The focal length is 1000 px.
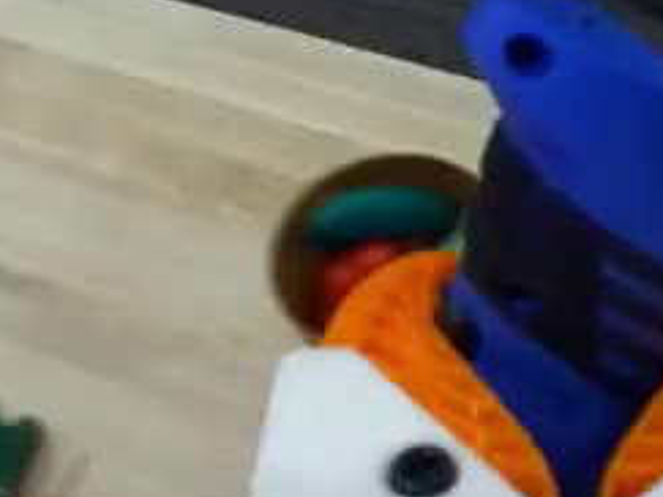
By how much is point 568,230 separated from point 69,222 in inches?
25.71

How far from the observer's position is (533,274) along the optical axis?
16.5 centimetres

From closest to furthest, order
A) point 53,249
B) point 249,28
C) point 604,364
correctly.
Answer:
point 604,364 < point 53,249 < point 249,28

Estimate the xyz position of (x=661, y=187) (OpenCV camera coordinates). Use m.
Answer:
(0.053, -0.010, 0.156)

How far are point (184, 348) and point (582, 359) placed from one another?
54.3 centimetres

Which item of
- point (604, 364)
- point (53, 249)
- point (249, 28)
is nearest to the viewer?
point (604, 364)

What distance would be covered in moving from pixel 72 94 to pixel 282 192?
21.5cm

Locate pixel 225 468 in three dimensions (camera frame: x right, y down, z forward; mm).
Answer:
(-60, 131, 632)

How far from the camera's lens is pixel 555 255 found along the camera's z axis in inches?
6.43

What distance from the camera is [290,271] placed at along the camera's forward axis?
600 mm

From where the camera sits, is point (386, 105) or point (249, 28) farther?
point (249, 28)

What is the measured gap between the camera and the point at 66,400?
688 millimetres

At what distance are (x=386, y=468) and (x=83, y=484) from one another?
54.4 centimetres

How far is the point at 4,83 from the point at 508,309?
781 millimetres

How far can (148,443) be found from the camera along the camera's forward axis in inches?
25.81

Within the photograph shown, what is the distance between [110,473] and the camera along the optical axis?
2.132 ft

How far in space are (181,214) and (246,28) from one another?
0.189 meters

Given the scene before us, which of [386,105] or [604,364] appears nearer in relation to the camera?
[604,364]

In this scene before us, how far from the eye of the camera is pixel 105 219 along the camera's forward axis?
2.526 feet

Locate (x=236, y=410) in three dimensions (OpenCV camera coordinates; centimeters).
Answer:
(-5.6, 10.0, 65.2)

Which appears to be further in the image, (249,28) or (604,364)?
(249,28)

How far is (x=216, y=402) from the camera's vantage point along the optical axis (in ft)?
2.164

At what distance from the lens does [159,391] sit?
67.4 cm
